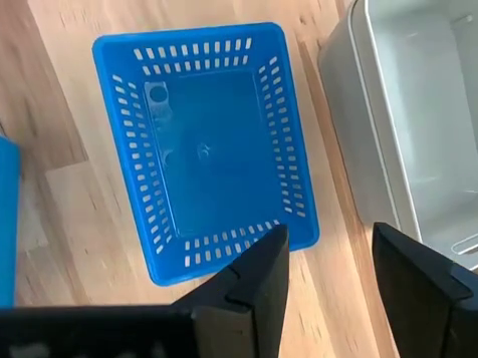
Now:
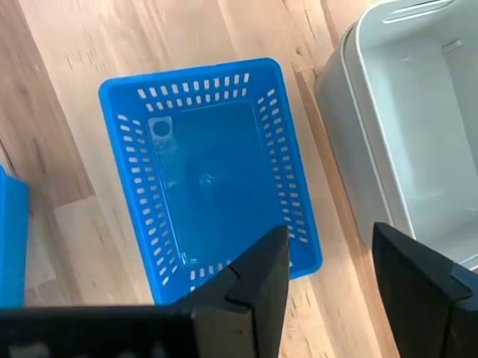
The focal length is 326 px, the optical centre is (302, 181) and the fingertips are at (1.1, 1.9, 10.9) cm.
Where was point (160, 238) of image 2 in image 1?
[155, 206]
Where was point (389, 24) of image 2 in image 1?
out of view
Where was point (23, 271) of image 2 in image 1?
[14, 235]
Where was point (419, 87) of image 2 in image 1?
[425, 64]
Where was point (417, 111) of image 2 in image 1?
[421, 89]
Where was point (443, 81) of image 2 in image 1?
[450, 58]
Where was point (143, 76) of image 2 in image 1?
[139, 35]
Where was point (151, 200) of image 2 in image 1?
[146, 167]
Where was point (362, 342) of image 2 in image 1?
[354, 319]
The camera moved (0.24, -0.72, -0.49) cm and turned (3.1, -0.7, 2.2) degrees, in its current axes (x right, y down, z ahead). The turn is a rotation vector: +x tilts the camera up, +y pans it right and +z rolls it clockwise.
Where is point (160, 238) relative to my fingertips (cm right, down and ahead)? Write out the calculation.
In image 1: (155, 206)
Lens distortion: small
With the camera's turn undone = (155, 206) rotated by (-3.1, 0.7, -2.2) degrees = (160, 229)
Shift in y = 229 − 238 = -9 px, too small to triangulate
Depth ≈ 22.8 cm
Right of the camera = (x − centre x) × depth ÷ focal length = (160 − 302) × 22.8 ÷ 326 = -9.9 cm
Down from the camera = (y − centre y) × depth ÷ focal length = (238 − 181) × 22.8 ÷ 326 = 4.0 cm
From the fingertips = (right, down, depth) − fingertips = (-9.9, 4.0, 22.8) − (1.1, 1.9, 10.9) = (-11.0, 2.1, 11.9) cm
Between the fingers? no
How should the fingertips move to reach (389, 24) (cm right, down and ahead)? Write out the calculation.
In image 1: out of view, so can't triangulate
Depth ≈ 24.2 cm
Right of the camera ≈ 6.5 cm
Down from the camera ≈ -11.8 cm
From the fingertips = (right, down, depth) − fingertips = (6.5, -11.8, 24.2) − (1.1, 1.9, 10.9) = (5.4, -13.7, 13.3) cm
Between the fingers? no
